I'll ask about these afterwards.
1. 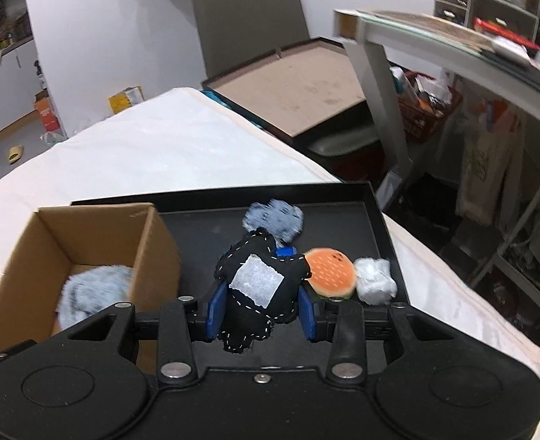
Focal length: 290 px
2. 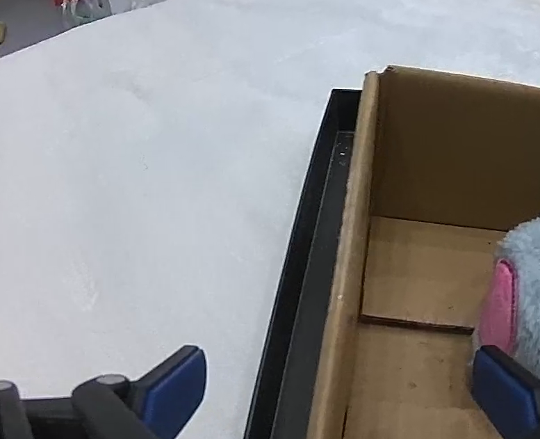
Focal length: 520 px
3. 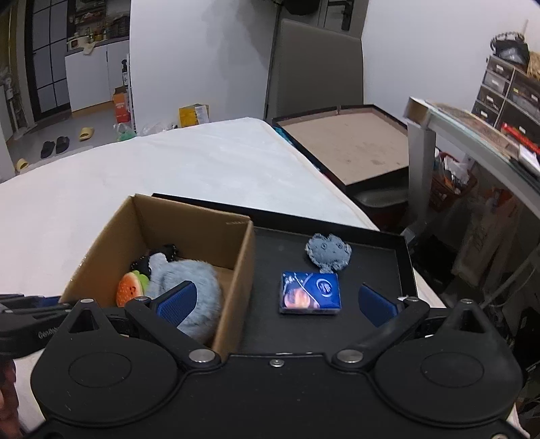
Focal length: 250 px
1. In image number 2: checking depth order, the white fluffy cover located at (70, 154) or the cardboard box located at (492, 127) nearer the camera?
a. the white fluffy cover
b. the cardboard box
b
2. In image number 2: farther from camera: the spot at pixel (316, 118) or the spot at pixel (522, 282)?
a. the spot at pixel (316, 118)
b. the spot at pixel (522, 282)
a
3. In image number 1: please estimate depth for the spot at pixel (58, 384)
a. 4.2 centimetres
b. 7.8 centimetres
a
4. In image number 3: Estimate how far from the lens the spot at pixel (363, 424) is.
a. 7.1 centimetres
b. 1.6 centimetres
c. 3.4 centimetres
c
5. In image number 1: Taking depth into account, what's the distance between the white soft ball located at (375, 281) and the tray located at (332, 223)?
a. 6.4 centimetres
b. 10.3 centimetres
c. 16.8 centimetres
b
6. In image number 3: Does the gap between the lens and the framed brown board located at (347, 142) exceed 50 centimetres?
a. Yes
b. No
a
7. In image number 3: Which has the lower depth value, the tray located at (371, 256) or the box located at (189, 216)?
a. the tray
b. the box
b
